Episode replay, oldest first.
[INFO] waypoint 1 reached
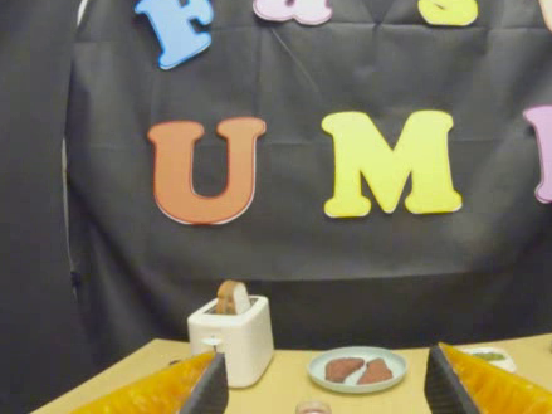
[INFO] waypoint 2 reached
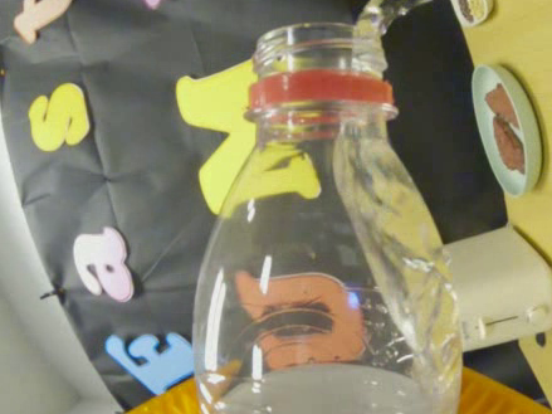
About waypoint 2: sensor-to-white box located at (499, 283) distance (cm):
46
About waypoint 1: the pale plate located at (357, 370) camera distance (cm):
73
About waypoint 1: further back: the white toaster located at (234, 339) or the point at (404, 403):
white toaster located at (234, 339)
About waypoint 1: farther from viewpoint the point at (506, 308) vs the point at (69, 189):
point at (69, 189)
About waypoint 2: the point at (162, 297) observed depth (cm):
110
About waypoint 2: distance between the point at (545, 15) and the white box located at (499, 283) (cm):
37
